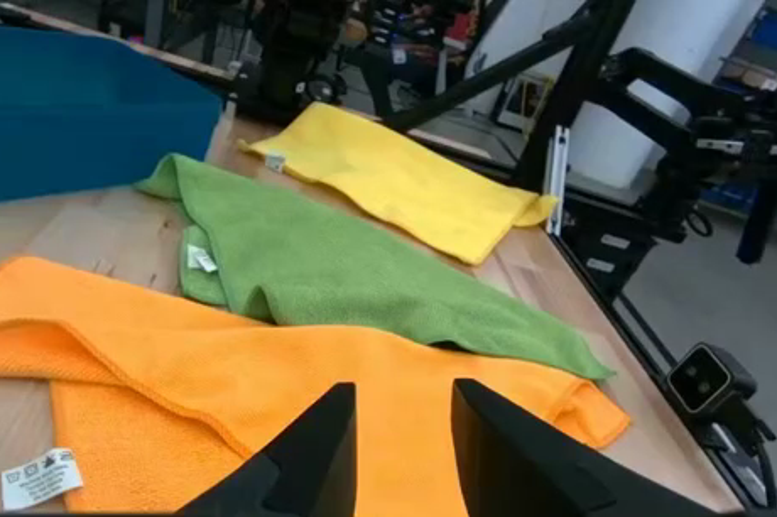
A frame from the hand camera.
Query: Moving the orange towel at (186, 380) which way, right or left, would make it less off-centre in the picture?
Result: Right.
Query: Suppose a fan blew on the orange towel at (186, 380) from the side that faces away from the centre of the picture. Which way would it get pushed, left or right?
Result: Right.
